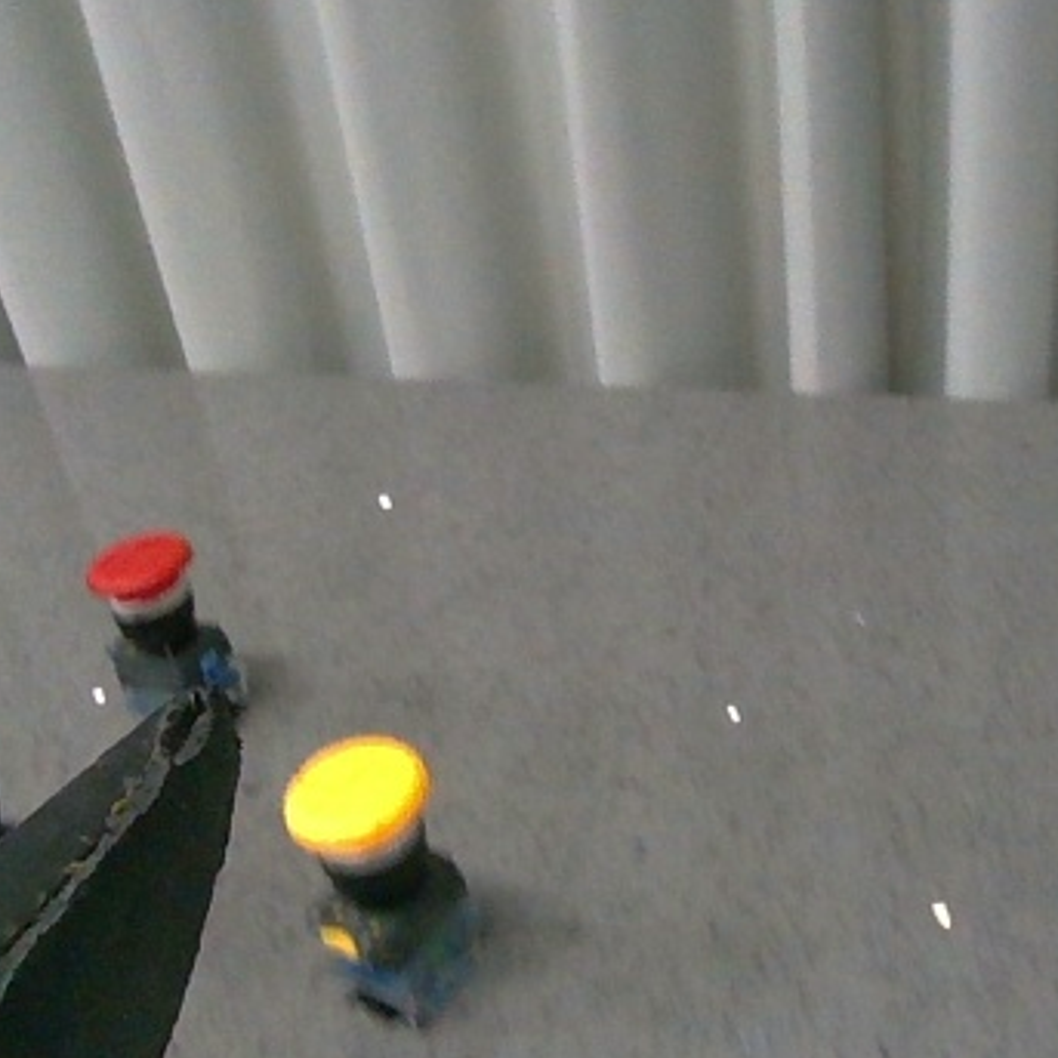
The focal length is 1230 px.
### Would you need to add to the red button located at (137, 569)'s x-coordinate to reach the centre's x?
yes

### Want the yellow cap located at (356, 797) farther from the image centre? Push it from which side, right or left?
right

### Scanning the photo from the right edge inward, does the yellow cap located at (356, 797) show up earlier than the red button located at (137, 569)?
yes

